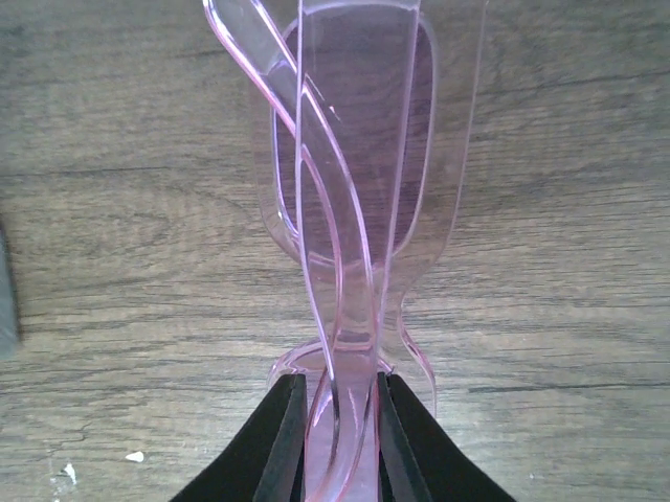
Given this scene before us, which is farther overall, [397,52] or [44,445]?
[44,445]

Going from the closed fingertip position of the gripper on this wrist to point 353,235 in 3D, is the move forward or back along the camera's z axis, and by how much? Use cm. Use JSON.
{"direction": "forward", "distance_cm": 4.4}

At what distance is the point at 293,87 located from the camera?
14.1cm

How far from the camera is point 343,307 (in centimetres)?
14.3

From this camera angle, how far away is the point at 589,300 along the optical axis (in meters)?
0.150

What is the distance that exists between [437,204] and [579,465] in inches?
4.59

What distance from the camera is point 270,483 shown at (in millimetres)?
57

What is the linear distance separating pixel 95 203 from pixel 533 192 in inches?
7.08

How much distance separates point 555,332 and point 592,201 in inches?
1.97

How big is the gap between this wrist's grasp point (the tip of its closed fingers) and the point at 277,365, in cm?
8.1

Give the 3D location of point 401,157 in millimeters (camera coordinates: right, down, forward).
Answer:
(23, -31, 137)

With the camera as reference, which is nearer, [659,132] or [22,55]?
[659,132]

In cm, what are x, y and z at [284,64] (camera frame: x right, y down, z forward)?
(-1.7, -6.5, 14.1)

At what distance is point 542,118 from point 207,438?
189 mm

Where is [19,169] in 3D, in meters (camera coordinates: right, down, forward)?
(-0.141, -0.037, 0.182)

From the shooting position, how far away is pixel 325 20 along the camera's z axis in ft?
0.445

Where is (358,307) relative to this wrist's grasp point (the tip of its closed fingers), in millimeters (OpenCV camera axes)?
(7, -14, 48)

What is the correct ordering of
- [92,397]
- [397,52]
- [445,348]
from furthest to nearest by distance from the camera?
[92,397]
[445,348]
[397,52]

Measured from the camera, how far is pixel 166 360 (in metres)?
0.180

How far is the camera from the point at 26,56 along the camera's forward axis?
17.6 centimetres

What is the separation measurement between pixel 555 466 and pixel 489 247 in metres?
0.090

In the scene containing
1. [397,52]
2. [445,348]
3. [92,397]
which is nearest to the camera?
[397,52]

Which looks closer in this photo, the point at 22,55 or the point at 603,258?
the point at 603,258

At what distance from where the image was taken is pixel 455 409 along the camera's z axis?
0.530 feet

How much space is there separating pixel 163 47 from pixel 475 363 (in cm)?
17.9

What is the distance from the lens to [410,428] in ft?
0.220

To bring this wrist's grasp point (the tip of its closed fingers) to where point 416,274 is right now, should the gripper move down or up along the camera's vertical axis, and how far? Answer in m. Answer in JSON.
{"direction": "up", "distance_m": 0.026}
